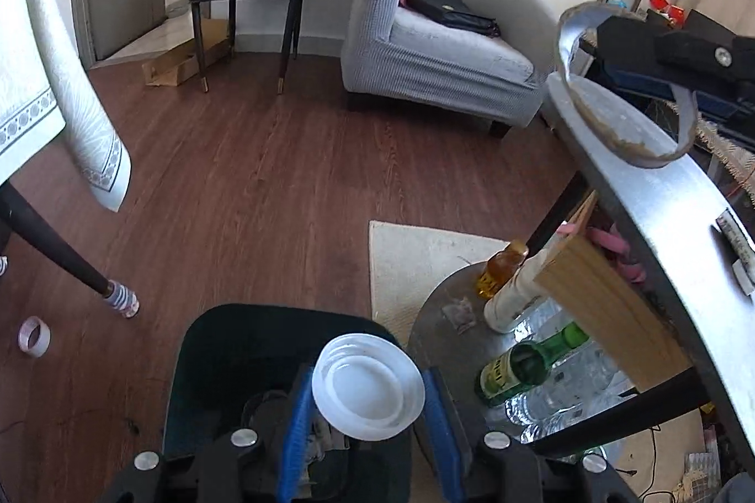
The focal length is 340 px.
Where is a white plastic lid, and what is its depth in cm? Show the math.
Position in the image: (369, 388)
Edges: (338, 431), (395, 345)
Size in pixels = sqrt((395 - 338)^2 + (431 - 345)^2) = 103 px
Actual size: about 3.5 cm
Distance = focal length * actual size / size in pixels = 340 * 3.5 / 103 = 11.6 cm
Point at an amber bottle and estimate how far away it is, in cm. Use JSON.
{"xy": [501, 268], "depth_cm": 51.0}
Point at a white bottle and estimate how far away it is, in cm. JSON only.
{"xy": [512, 296], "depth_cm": 47.0}
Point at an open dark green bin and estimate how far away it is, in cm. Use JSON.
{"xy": [206, 365], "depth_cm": 34.7}
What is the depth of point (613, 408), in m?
0.199
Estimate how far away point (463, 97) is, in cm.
93.7
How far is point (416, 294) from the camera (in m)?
0.707
